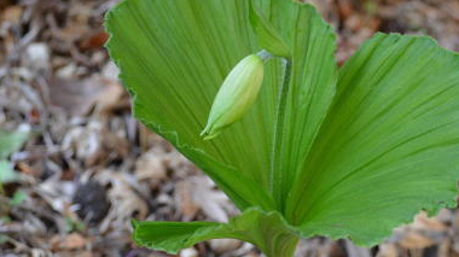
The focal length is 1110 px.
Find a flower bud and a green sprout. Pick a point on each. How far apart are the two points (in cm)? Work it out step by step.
Flower bud: at (234, 95), depth: about 52.1 cm
Green sprout: at (291, 123), depth: about 59.5 cm
Gap across the image: about 2.9 cm
Depth gap = 59.5 - 52.1 = 7.4 cm
Straight-line distance = sqrt(gap across the image^2 + depth gap^2) = sqrt(2.9^2 + 7.4^2) = 7.9 cm
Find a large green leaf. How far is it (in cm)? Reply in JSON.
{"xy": [198, 62], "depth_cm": 59.0}
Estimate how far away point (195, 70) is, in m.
0.588
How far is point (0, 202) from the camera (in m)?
0.786
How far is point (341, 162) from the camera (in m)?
0.585
